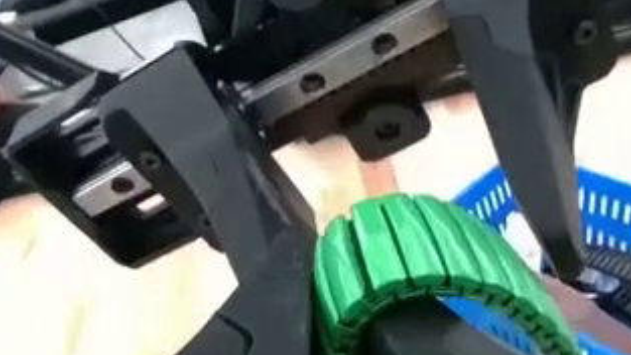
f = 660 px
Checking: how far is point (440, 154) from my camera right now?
The depth of point (440, 154) is 55.0 centimetres.
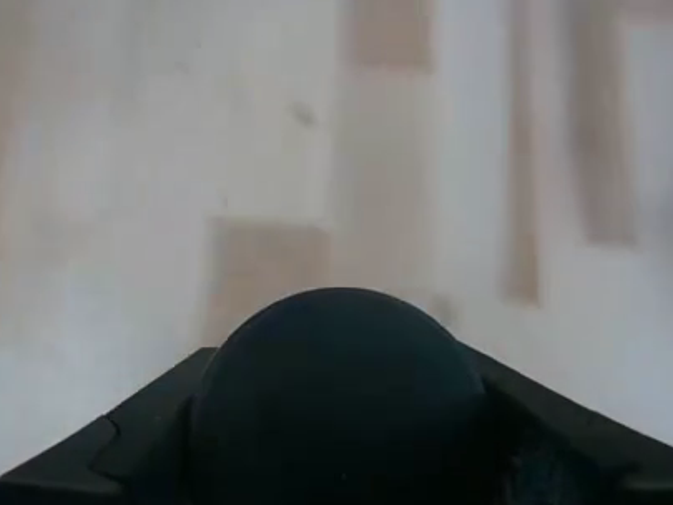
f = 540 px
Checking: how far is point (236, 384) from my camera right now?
The depth of point (236, 384) is 7.5 centimetres.
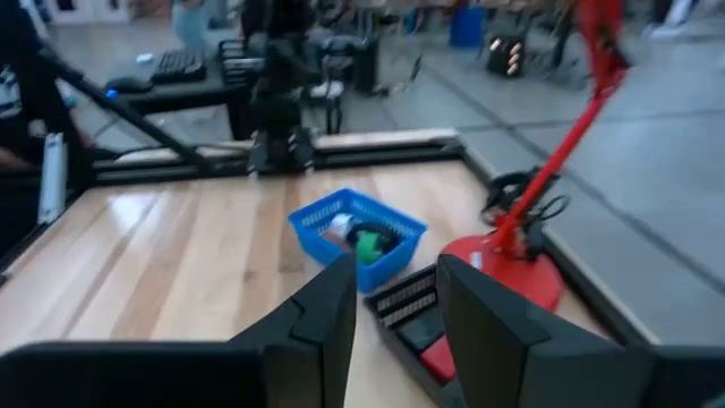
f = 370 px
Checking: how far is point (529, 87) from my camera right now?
The depth of point (529, 87) is 432.6 centimetres.
